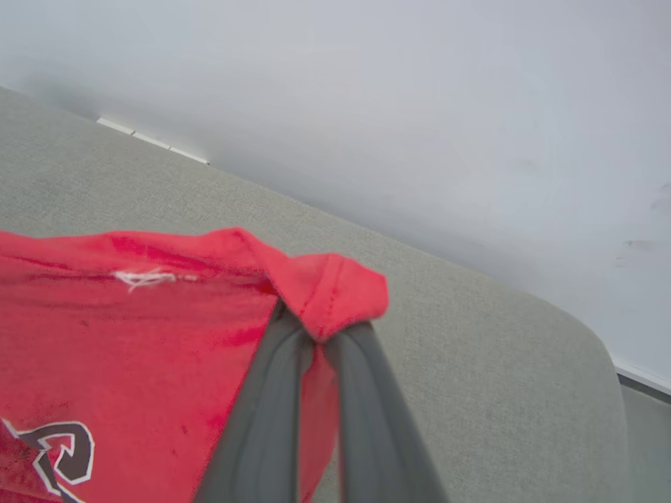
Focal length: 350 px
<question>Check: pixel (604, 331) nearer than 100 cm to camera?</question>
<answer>Yes.</answer>
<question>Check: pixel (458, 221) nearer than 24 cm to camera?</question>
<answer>No.</answer>
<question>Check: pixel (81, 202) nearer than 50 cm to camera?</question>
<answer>Yes.</answer>
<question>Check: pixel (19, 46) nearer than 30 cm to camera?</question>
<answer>No.</answer>
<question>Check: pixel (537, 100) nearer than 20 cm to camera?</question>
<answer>No.</answer>
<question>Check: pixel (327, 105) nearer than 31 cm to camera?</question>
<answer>No.</answer>
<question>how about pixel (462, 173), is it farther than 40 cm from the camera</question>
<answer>Yes.</answer>
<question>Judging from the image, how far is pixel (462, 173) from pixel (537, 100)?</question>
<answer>13.2 cm.</answer>
